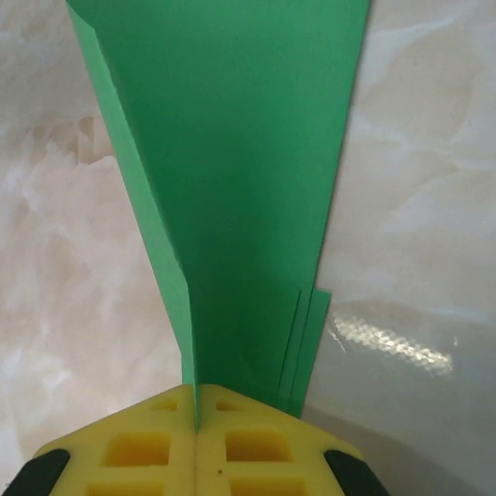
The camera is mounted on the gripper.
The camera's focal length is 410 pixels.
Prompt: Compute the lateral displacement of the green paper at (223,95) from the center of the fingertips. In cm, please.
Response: 0.7 cm to the right.

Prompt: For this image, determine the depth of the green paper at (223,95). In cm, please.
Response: About 11.7 cm from the camera.

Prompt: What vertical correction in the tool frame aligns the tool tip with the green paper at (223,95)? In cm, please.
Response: Target offset 6.2 cm up.

